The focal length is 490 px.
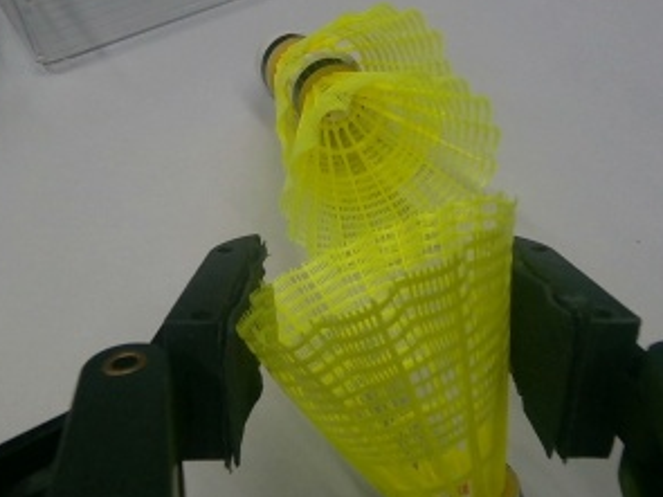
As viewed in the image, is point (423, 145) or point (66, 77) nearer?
point (423, 145)

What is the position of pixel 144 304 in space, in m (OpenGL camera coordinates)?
(-0.059, -0.018, -0.156)

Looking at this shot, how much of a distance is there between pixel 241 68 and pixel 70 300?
0.127 metres

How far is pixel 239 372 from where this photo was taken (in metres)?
0.076

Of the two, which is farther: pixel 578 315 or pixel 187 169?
pixel 187 169

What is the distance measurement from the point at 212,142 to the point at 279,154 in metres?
0.029

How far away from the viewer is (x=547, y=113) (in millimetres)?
198

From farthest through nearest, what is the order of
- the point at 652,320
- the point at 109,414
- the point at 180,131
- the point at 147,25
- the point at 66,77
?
the point at 147,25 > the point at 66,77 > the point at 180,131 > the point at 652,320 > the point at 109,414

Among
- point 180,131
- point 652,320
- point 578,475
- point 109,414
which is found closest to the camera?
point 109,414

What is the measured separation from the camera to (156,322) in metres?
0.152

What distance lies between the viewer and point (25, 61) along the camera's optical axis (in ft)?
0.777

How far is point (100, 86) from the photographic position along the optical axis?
22.2 cm

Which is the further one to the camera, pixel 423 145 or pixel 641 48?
pixel 641 48

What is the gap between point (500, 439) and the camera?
0.080m

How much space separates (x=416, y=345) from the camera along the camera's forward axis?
71 millimetres

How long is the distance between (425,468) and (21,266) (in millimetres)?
153

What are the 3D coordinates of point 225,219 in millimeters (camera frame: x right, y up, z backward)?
(-37, 10, -174)

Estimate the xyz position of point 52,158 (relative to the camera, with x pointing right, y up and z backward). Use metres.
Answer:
(-0.113, 0.036, -0.197)

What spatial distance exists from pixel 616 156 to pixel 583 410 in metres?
0.144

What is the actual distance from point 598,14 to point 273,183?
0.186m

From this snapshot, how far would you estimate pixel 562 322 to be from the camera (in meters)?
0.071

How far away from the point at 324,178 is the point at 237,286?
9.1cm

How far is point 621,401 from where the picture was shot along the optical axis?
0.228 feet
